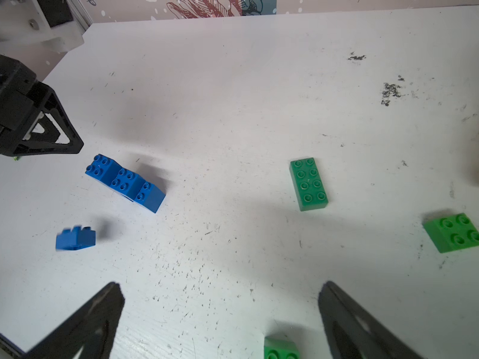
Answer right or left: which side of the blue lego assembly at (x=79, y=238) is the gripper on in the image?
Right
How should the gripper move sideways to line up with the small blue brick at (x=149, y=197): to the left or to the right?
Left
